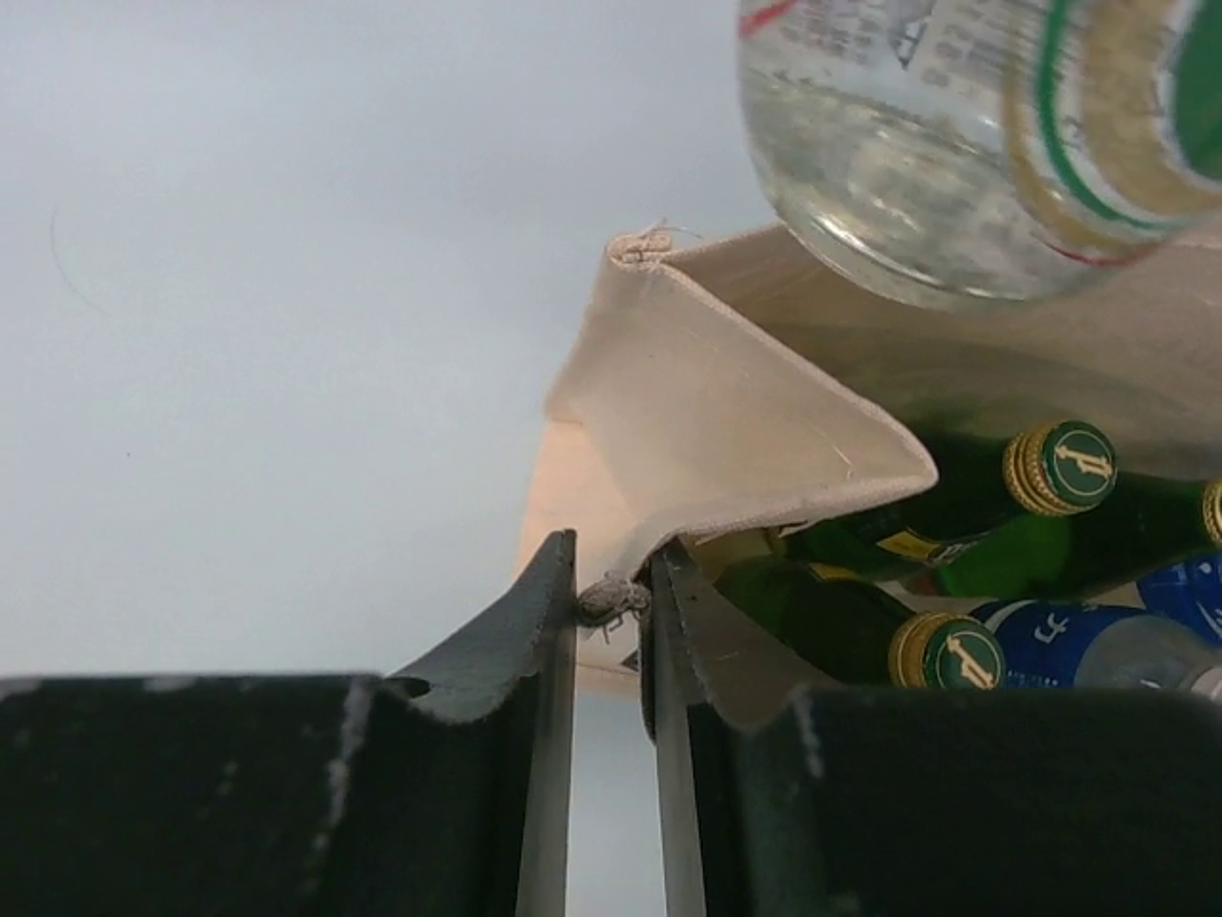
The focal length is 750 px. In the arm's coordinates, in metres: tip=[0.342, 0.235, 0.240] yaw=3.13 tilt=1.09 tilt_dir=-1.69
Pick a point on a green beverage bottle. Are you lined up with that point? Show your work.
Green beverage bottle: at (1054, 472)
Spot straight below the gripper: (529, 582)
Gap right in the image ≈ 0.133 m
Gap up in the image ≈ 0.024 m
Image right, in the arm's axes = (cos(yaw), sin(yaw)) = (cos(3.13), sin(3.13)) = (-1.000, 0.012)
Image up, in the arm's axes = (-sin(yaw), cos(yaw)) = (-0.012, -1.000)
Move = gap right * image right + gap up * image up = 0.133 * (-1.000, 0.012) + 0.024 * (-0.012, -1.000) = (-0.133, -0.022) m
New position = tip + move = (0.342, 0.235) + (-0.133, -0.022) = (0.209, 0.213) m
Distance to move = sqrt((-0.133)^2 + (-0.022)^2) = 0.135 m
Lined up (within 0.02 m)? 0.135 >= 0.02, so no
